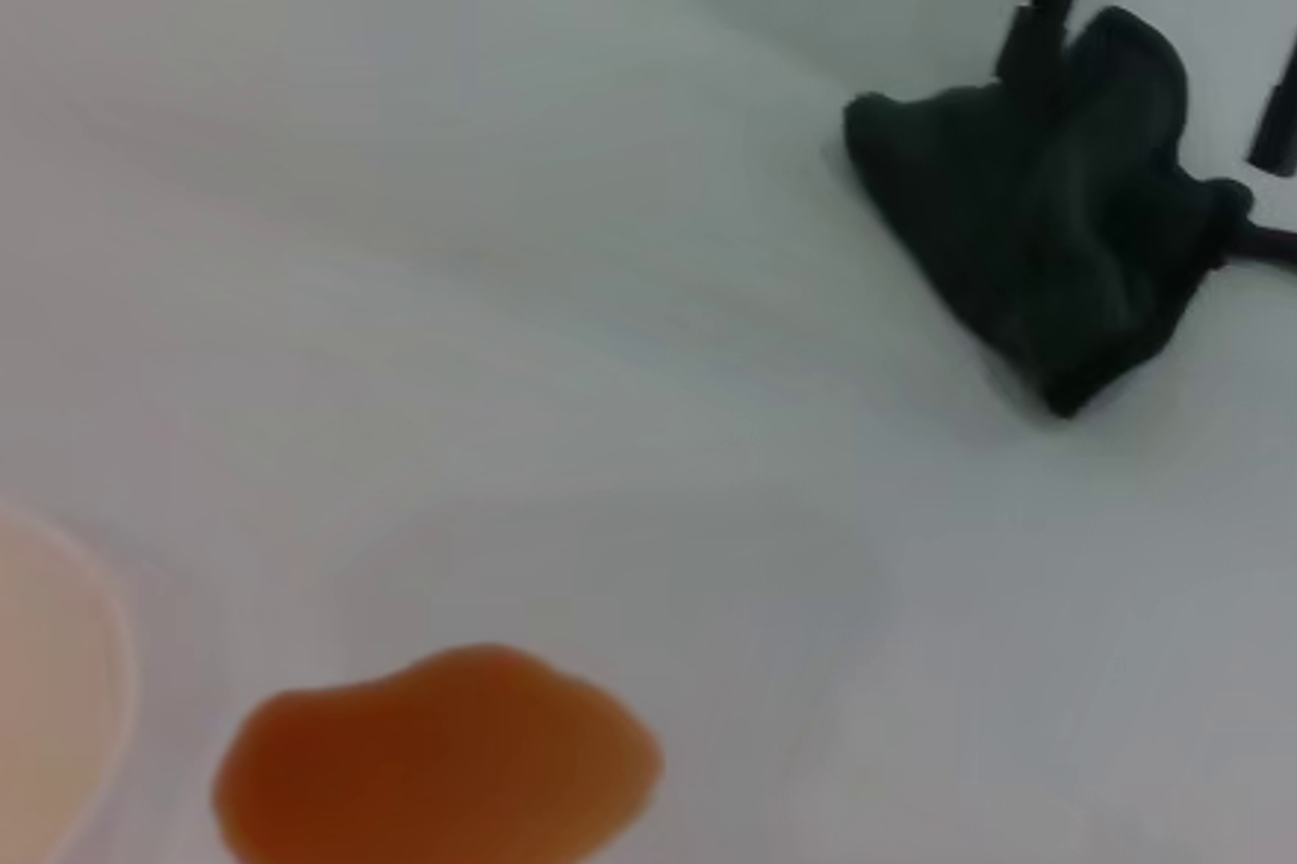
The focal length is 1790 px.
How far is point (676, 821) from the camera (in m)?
0.319
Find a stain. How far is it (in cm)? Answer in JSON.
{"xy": [479, 762], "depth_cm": 32.0}
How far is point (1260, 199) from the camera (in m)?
0.499
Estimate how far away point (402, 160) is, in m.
0.440
